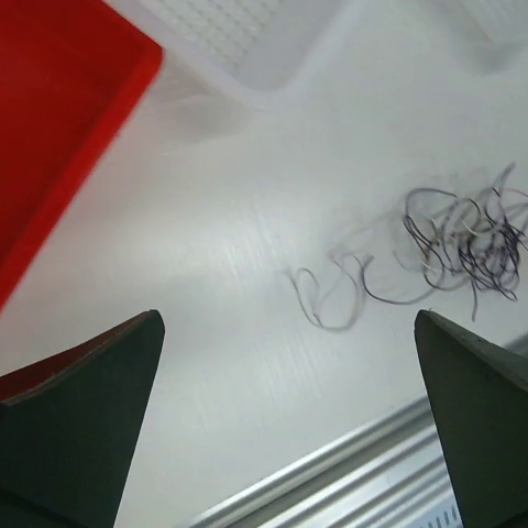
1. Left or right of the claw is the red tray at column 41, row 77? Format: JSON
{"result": "left"}
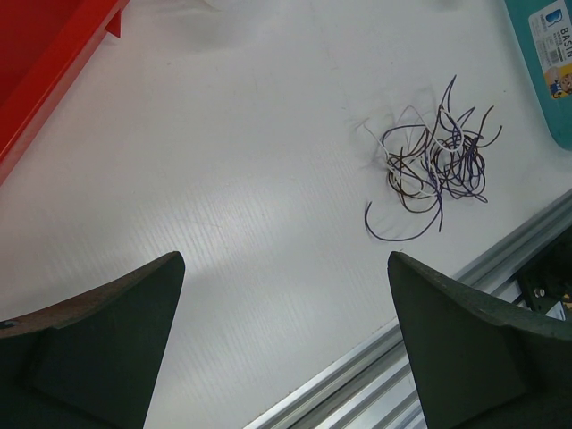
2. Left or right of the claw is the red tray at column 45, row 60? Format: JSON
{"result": "left"}
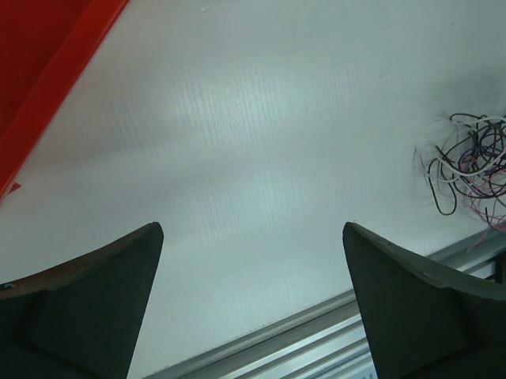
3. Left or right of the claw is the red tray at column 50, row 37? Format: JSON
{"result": "left"}
